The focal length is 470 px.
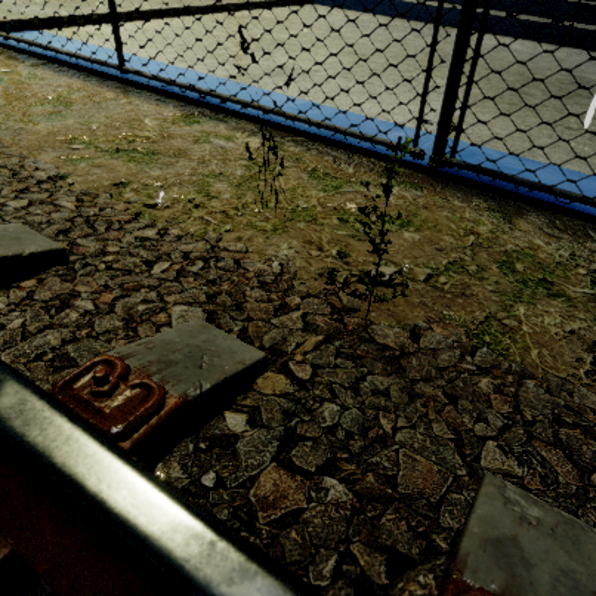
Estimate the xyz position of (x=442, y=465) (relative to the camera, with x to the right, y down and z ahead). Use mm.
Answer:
(305, 343, 985)

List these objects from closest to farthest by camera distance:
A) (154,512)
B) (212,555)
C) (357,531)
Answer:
(212,555), (154,512), (357,531)

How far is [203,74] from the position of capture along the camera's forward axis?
3.45m

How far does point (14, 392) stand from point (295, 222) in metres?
1.32

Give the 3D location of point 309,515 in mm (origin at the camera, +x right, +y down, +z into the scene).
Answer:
(26, 385, 878)

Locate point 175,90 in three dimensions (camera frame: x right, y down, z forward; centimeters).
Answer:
(-79, -136, 309)

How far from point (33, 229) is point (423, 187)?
1.63 metres

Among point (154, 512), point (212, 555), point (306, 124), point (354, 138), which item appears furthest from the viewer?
point (306, 124)

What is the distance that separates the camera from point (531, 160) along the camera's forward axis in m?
2.44

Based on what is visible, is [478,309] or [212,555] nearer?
[212,555]

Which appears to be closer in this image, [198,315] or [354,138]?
[198,315]

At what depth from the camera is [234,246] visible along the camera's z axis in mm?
1732

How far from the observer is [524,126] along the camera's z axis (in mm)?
2903

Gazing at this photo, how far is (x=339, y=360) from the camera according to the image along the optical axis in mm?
1264

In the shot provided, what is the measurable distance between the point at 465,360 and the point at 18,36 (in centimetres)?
461

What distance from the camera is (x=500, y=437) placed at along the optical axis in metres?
1.07

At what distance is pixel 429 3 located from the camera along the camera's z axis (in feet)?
20.8

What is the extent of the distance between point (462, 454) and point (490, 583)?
1.17ft

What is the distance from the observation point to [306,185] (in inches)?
85.6

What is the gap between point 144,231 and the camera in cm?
175

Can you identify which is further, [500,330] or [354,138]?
[354,138]

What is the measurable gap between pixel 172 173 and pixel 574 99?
128 inches

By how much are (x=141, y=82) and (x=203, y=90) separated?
0.56 meters
